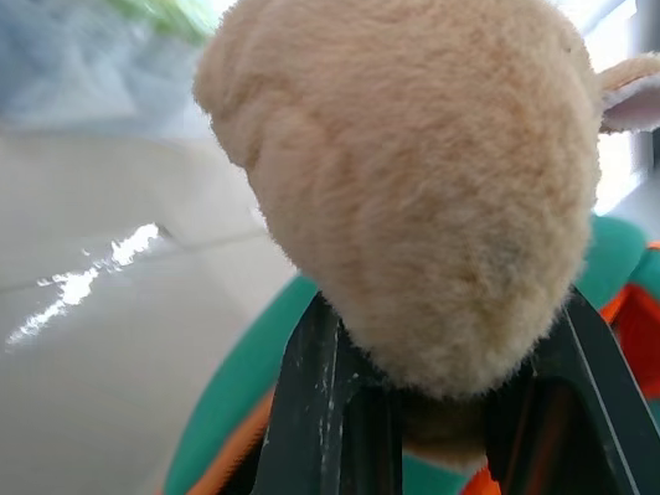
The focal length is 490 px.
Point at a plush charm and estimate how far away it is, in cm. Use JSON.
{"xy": [407, 160], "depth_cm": 5.6}
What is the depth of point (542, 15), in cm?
6.5
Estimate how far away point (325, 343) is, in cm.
6.4
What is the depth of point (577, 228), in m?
0.057
